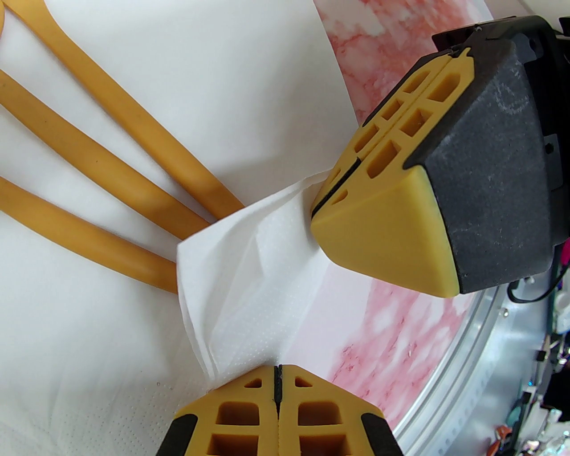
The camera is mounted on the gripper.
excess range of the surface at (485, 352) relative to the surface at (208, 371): 0.12 metres
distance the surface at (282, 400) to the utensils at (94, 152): 0.08 metres
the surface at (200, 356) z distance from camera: 0.08 metres
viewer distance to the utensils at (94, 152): 0.07 metres
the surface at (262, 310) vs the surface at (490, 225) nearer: The surface at (490, 225)
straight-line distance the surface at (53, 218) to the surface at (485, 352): 0.30 metres
